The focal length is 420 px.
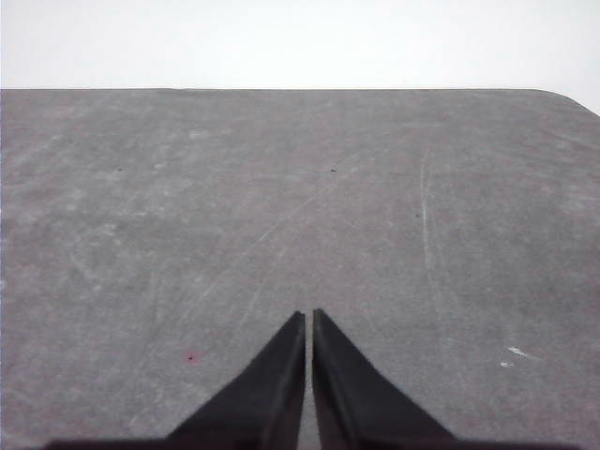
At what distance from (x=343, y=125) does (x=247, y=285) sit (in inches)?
12.91

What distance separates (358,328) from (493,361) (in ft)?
0.26

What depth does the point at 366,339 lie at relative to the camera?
0.857 feet

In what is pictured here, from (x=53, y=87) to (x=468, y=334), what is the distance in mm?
731

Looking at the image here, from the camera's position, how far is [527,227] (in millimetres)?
362

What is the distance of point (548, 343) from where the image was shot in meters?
0.26

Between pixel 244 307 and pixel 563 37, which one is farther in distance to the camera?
pixel 563 37

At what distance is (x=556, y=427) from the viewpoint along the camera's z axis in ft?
0.70

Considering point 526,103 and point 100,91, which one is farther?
point 100,91

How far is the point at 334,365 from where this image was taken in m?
0.09

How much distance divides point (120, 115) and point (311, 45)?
0.30m

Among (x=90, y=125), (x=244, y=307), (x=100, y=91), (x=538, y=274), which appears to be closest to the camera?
(x=244, y=307)

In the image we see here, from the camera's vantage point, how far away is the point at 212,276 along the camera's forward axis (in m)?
0.31

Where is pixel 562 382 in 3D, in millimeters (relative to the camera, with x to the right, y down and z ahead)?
(141, 88, 236)

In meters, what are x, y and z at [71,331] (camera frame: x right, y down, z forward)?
(-0.148, 0.067, 0.267)

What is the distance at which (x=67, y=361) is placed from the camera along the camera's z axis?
0.25 m

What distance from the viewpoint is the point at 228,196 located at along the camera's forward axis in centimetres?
40.7

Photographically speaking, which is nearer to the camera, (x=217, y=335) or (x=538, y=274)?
(x=217, y=335)

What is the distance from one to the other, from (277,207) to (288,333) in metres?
0.28

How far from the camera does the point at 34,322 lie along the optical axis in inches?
10.72

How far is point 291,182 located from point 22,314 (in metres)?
0.25

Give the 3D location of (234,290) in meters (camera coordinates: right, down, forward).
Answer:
(-0.052, 0.047, 0.298)

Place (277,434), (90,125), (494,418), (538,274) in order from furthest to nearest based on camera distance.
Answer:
(90,125) > (538,274) > (494,418) > (277,434)
